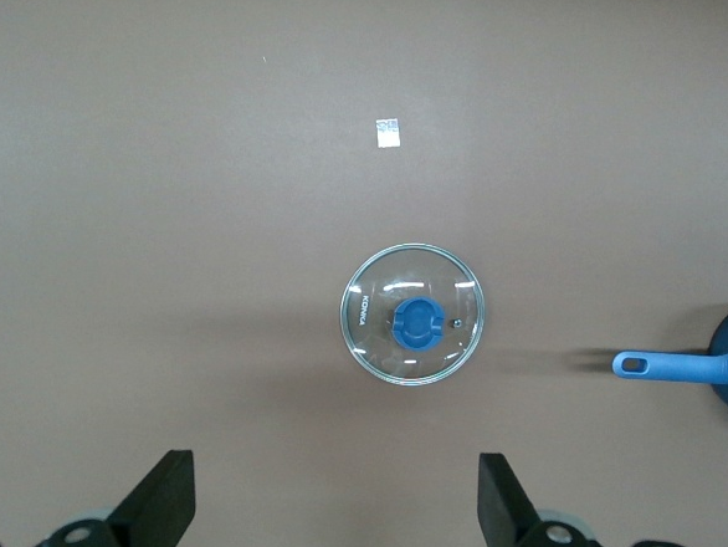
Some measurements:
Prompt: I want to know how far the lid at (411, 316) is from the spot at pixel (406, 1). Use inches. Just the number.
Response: 13.7

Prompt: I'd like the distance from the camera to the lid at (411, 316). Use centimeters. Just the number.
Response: 53.5

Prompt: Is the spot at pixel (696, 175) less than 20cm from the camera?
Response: no

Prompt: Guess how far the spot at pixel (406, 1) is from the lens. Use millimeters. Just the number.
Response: 532

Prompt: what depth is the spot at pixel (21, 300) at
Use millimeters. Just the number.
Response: 565

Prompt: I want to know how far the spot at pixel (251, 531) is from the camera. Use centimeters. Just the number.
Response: 60.9

